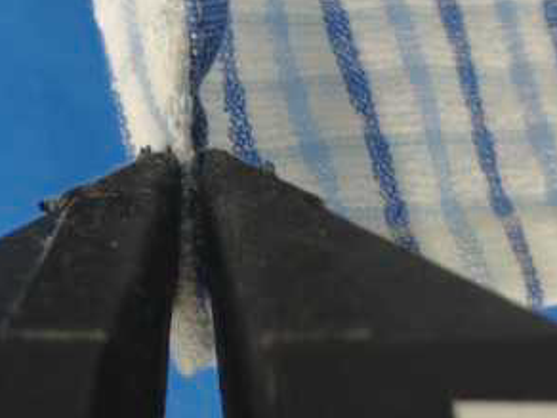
Depth to the point at (x=6, y=20), please. (Unit: inches)
approx. 10.8 inches

Depth to the point at (x=14, y=170), please. (Unit: inches)
approx. 10.8 inches

Depth to the point at (x=71, y=98), please. (Unit: inches)
approx. 10.8 inches

Depth to the point at (x=4, y=168), please. (Unit: inches)
approx. 10.8 inches

Depth to the point at (x=71, y=23), please. (Unit: inches)
approx. 10.9 inches

Depth to the point at (x=10, y=62), please. (Unit: inches)
approx. 10.8 inches

